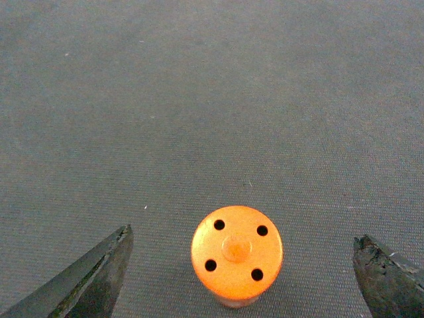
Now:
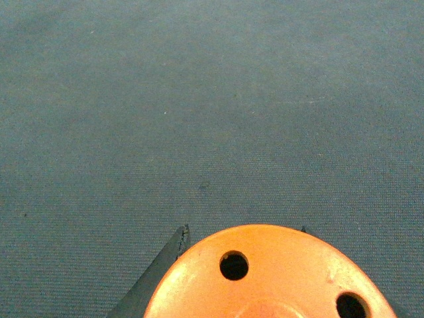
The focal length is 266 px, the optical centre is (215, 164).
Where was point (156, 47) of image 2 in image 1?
[146, 87]
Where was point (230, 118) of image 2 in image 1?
hidden
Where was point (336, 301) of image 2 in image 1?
on the gripper
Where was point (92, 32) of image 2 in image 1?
[67, 54]
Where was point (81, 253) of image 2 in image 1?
out of view
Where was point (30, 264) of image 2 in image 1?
out of view
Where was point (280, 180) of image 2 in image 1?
out of view
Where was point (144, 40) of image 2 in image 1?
[132, 74]
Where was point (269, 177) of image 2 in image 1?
out of view
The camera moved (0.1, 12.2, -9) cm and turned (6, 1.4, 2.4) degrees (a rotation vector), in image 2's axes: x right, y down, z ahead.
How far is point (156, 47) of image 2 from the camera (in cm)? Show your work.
Match in image 1: (146, 87)
Lens distortion: small
Without the rotation = (146, 87) rotated by (-6, -1.4, -2.4) degrees = (138, 119)
Disparity in y = 119 - 47 = 72 px
Pixels from centre = 119 - 164 = -45 px
Depth = (focal length × move down - pixels from centre × move ahead) / disparity = (266 × 12.2 - (-45) × (-9)) / 72 = (3245.2 - 405) / 72 = 2840.2 / 72 = 39.4 cm
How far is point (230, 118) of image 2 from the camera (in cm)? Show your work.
Match in image 1: hidden, so can't triangulate
Estimated depth ≈ 28.8 cm
